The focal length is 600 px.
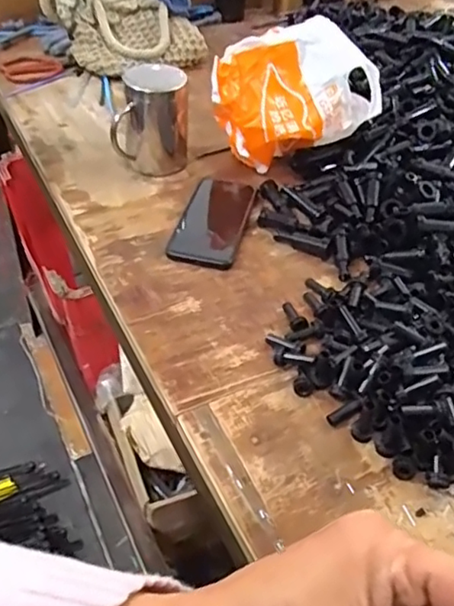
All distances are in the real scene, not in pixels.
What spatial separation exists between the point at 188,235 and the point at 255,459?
16.39 inches

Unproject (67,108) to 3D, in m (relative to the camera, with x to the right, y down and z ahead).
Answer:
(-0.236, -0.286, 0.877)

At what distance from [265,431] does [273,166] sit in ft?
1.327

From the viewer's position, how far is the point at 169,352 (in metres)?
0.554

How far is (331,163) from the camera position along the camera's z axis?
0.780m

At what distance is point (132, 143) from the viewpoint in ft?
2.493

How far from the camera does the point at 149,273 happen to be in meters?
0.626

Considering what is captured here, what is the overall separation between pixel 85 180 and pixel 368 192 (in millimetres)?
355

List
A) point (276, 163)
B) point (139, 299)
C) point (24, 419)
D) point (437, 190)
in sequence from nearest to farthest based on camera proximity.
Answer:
1. point (139, 299)
2. point (437, 190)
3. point (276, 163)
4. point (24, 419)

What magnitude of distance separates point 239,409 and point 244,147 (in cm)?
36.3

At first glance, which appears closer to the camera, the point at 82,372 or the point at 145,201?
the point at 145,201

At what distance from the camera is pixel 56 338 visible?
1.318 meters

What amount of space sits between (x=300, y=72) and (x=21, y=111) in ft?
1.340

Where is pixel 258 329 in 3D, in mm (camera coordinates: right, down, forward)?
(30, 25, 584)

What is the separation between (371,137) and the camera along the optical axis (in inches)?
30.66

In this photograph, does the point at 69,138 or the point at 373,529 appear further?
the point at 69,138

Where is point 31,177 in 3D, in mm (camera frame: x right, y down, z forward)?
(-359, -231, 1104)

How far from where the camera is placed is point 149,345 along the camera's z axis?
22.28 inches

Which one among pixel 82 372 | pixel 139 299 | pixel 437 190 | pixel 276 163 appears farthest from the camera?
pixel 82 372

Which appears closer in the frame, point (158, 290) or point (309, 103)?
point (158, 290)

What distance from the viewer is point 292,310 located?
59.8cm

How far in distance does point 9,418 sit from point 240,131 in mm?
919

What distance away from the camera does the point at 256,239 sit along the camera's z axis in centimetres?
68.2
